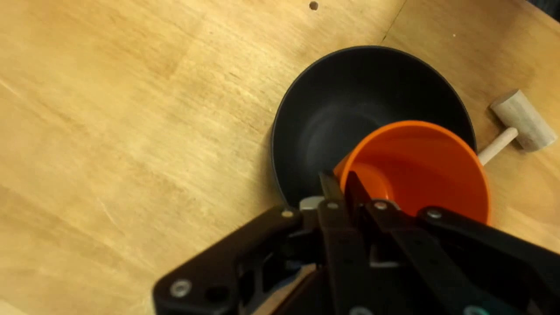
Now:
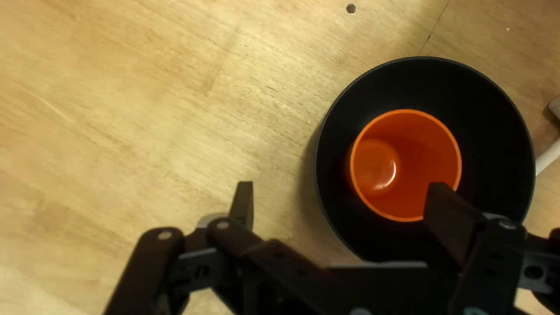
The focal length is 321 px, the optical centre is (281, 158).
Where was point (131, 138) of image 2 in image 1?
[85, 117]
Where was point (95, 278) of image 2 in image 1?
[32, 265]
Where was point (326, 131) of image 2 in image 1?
[285, 110]
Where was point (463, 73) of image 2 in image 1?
[413, 63]
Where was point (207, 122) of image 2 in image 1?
[167, 105]
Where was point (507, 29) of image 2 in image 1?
[453, 35]
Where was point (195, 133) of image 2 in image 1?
[154, 115]
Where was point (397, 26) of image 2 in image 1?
[355, 25]
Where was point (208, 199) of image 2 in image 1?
[163, 184]
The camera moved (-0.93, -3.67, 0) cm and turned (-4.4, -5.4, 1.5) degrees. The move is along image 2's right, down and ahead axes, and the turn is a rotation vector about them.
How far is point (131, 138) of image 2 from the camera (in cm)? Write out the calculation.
Same point in image 1: (85, 117)
Lens distortion: small
Corrected for the turn = (85, 117) rotated by (4.4, 5.4, -1.5) degrees = (121, 99)
Parallax in y = 99 - 138 = -39 px
Pixels from centre = 99 - 158 = -59 px
Depth = (focal length * move down - pixels from centre * move ahead) / parallax = (321 * (-3.67) - (-59) * 0) / (-39) = (-1178.07 - 0) / (-39) = -1178.07 / (-39) = 30.2 cm
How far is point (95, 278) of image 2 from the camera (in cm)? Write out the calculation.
Same point in image 1: (32, 265)
Lens distortion: small
Corrected for the turn = (32, 265) rotated by (4.4, 5.4, -1.5) degrees = (84, 238)
Parallax in y = 238 - 278 = -40 px
Pixels from centre = 238 - 158 = 80 px
Depth = (focal length * move down - pixels from centre * move ahead) / parallax = (321 * (-3.67) - 80 * 0) / (-40) = (-1178.07 - 0) / (-40) = -1178.07 / (-40) = 29.5 cm
